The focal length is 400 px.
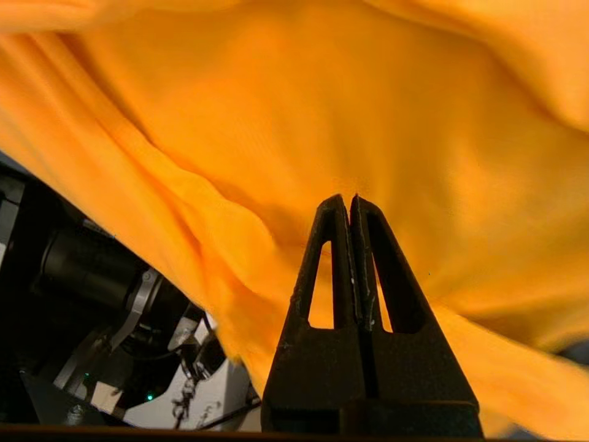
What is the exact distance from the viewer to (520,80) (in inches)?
4.01

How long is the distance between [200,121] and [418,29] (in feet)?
0.25

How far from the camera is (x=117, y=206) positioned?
0.508 ft

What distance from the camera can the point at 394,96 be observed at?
4.62 inches

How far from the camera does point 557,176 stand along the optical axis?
111 millimetres

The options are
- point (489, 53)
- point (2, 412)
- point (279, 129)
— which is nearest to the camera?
point (489, 53)

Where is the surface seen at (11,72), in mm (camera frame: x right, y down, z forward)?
(-94, -49, 136)

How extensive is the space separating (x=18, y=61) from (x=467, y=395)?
0.16 meters

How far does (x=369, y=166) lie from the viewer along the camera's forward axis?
0.437ft

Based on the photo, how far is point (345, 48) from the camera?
4.48 inches

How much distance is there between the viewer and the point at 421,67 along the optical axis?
11.0 centimetres

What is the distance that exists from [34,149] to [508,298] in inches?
7.07

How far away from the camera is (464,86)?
10.8cm

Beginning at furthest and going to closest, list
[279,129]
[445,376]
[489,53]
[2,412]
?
1. [2,412]
2. [279,129]
3. [489,53]
4. [445,376]

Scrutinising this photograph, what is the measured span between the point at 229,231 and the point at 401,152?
0.07m

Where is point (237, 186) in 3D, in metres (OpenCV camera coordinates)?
(-0.022, -0.013, 0.152)

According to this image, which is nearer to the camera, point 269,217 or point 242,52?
point 242,52

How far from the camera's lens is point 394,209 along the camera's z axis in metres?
0.14

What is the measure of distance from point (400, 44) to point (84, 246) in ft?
1.80

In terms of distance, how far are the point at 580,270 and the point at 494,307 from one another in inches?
1.21

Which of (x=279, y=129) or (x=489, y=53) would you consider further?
(x=279, y=129)

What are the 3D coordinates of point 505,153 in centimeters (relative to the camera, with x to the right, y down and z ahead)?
(6.2, -2.0, 11.3)
